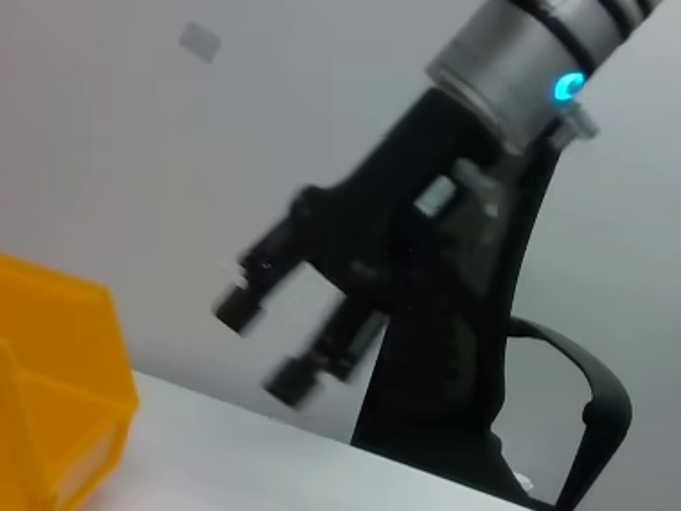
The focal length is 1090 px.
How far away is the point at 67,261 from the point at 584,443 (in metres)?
0.93

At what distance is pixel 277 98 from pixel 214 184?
0.275 ft

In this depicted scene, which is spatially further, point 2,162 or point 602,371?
point 602,371

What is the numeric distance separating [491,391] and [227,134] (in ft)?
3.77

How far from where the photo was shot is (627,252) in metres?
2.51

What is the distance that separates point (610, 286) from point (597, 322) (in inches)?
3.57

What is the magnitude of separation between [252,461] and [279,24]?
329 millimetres

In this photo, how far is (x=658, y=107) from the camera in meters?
2.44

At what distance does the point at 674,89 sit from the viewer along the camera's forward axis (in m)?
2.43

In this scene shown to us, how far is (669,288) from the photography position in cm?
253.1

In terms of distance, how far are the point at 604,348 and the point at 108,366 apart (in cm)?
211.0

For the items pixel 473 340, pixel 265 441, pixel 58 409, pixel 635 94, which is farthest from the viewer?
pixel 635 94

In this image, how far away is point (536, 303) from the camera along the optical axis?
8.377 feet

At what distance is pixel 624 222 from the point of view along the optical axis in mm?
2496

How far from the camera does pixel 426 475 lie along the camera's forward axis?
81.1 centimetres

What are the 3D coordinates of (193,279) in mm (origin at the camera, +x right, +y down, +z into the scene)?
(-118, 19, 873)

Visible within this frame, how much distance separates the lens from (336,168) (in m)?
0.85

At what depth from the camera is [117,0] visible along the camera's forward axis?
2.758 feet

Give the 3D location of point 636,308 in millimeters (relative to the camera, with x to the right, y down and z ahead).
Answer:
(682, 123, 2546)

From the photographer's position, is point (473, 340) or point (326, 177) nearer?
point (326, 177)

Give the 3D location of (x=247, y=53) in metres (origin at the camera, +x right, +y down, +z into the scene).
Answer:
(-0.071, -0.154, 0.839)

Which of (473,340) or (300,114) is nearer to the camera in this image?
(300,114)

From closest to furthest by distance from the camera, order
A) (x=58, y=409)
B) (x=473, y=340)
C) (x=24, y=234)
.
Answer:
(x=58, y=409)
(x=24, y=234)
(x=473, y=340)
